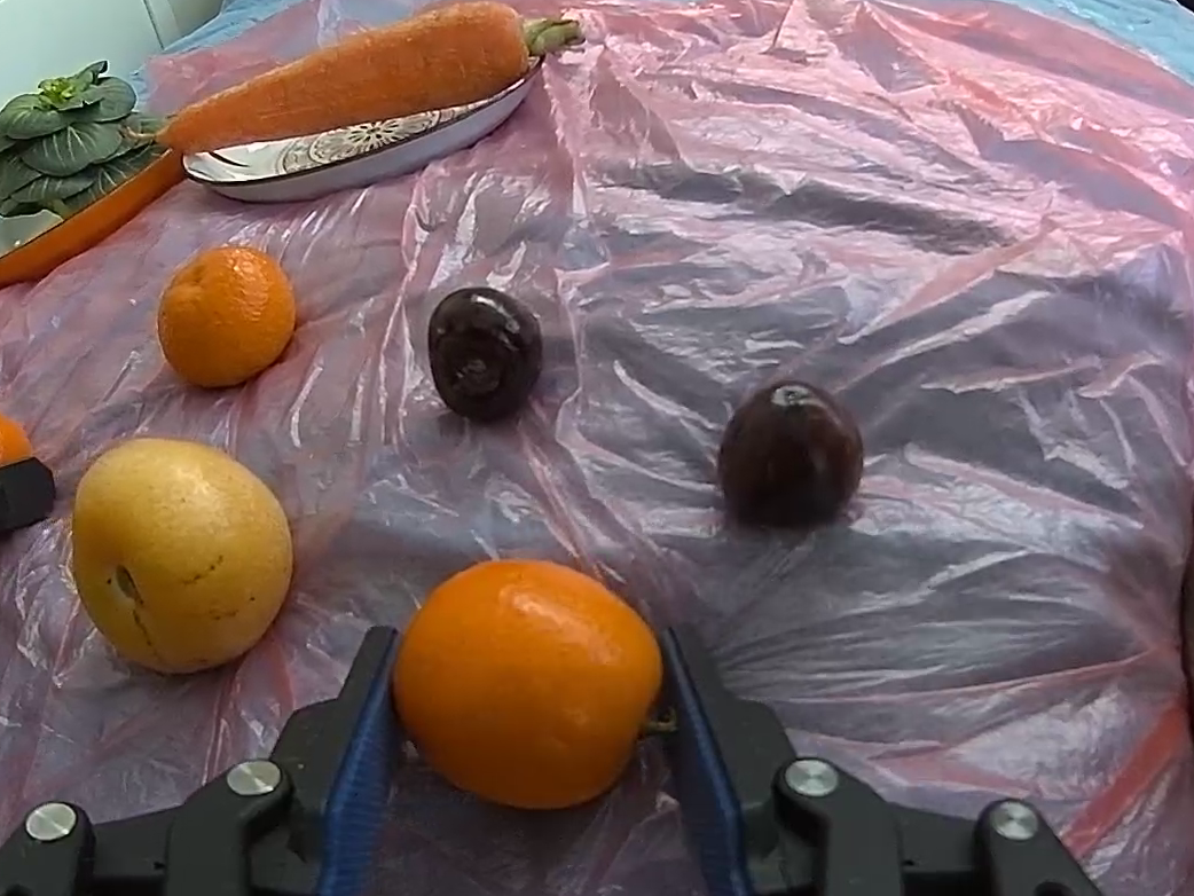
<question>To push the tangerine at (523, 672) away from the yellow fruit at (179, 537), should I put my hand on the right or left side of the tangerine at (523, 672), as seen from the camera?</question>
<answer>left</answer>
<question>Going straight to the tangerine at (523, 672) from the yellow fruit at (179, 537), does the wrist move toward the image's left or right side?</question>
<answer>right</answer>
